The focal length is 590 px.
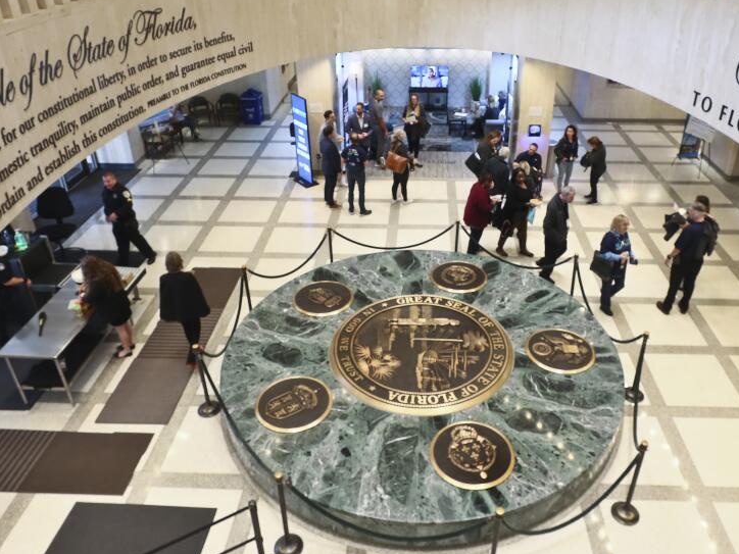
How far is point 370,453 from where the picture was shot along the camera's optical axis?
5554mm

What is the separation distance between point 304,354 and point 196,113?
1024 centimetres

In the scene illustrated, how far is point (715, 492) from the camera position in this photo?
17.8 feet

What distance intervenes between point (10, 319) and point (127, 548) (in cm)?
420

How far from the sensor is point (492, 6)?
940 centimetres

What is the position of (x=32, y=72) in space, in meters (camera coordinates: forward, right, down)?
(4.94, -2.73, -1.67)

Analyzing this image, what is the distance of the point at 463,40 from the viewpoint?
984cm

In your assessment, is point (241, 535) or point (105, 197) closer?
point (241, 535)

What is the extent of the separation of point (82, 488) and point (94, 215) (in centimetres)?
613

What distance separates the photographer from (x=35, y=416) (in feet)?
22.2

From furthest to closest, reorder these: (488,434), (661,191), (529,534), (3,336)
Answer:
(661,191) → (3,336) → (488,434) → (529,534)

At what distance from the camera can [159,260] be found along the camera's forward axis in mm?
9361

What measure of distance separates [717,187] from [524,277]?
20.3 ft

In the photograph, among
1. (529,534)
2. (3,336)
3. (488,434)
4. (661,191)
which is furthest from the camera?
(661,191)

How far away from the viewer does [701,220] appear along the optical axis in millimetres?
6989

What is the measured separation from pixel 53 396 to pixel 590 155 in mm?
8855

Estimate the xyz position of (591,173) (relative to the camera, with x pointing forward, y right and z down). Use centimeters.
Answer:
(1035, 403, -187)

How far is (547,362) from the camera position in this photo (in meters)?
6.34

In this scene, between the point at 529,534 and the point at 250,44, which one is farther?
the point at 250,44

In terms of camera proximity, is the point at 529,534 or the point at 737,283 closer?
the point at 529,534

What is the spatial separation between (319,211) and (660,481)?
6.95m

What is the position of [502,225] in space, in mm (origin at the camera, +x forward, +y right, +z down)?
(9018, 2078, -799)

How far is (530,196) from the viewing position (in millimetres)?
8728
